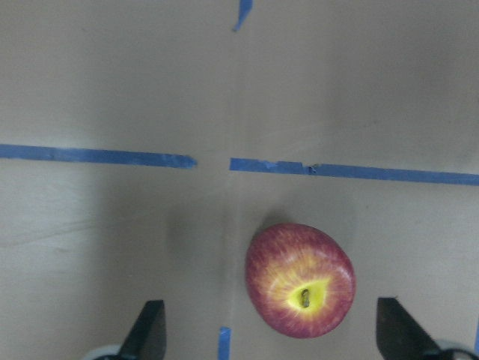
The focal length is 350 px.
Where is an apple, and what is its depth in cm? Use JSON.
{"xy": [300, 274], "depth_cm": 22.6}
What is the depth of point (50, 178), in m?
0.258
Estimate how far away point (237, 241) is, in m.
0.284
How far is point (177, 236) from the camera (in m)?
0.276
